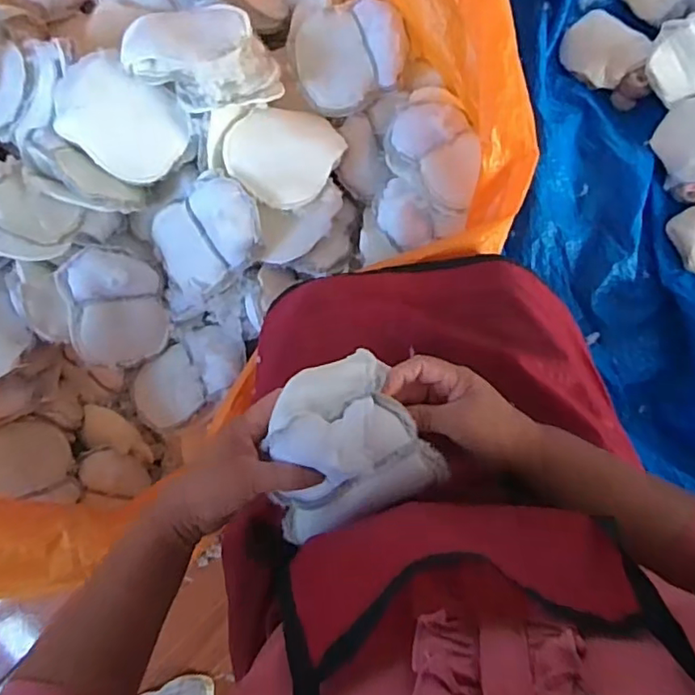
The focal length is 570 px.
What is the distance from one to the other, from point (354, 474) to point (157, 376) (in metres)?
0.514

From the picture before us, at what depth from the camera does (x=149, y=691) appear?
2.951ft

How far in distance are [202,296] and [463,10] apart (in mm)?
529

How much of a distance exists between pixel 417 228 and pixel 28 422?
0.629m

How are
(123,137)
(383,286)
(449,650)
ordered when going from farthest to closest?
1. (123,137)
2. (383,286)
3. (449,650)

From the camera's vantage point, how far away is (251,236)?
0.768 meters

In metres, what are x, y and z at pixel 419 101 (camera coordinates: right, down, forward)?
(0.107, -0.365, 0.847)

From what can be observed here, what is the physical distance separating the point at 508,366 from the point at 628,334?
0.460 meters

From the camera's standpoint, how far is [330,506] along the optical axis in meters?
0.443

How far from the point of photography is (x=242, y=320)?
844 millimetres

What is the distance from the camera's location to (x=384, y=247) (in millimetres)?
827

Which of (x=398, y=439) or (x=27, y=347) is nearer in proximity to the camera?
(x=398, y=439)

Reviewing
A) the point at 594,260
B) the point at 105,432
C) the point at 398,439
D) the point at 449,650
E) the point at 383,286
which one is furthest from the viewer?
the point at 594,260

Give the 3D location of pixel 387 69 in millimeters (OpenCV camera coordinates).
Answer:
(58, -403, 830)

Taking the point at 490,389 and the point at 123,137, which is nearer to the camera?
the point at 490,389

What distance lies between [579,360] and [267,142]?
494mm

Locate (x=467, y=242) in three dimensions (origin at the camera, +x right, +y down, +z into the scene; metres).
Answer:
(0.153, -0.134, 0.728)

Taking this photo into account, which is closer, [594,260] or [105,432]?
[105,432]

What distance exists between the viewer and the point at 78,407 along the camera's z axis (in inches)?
35.20

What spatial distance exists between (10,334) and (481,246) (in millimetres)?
628

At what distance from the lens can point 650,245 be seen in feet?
3.187

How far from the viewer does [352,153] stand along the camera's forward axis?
2.844 ft

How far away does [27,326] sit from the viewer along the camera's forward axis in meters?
0.764
